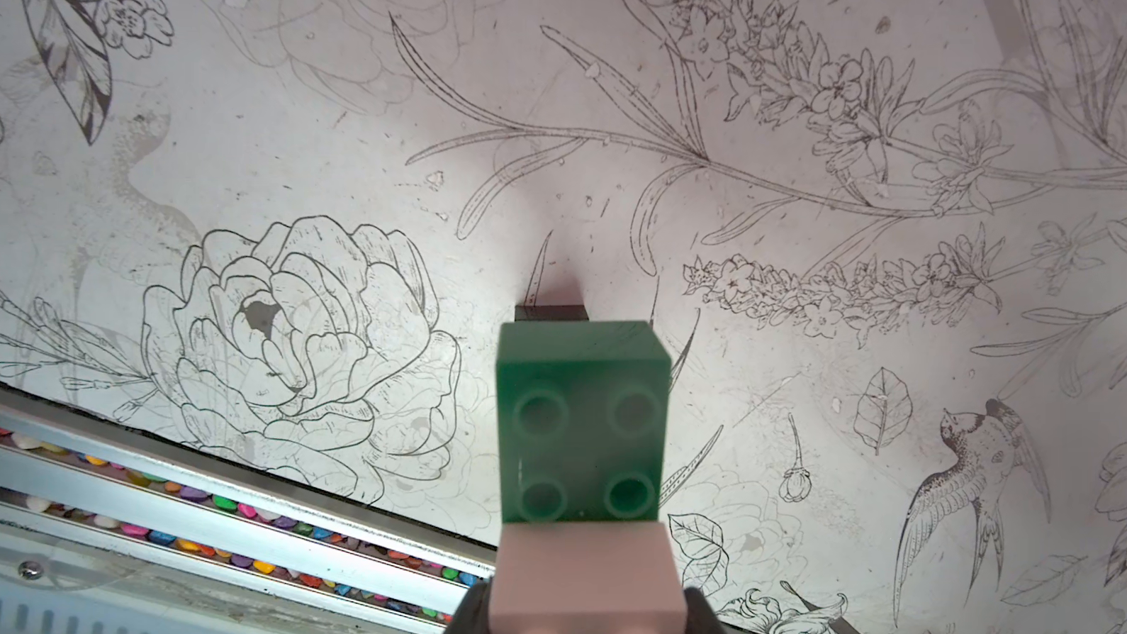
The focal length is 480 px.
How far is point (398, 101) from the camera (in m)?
0.185
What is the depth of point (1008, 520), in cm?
29.9
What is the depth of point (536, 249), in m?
0.210
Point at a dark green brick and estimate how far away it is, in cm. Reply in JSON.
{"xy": [582, 376], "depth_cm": 8.5}
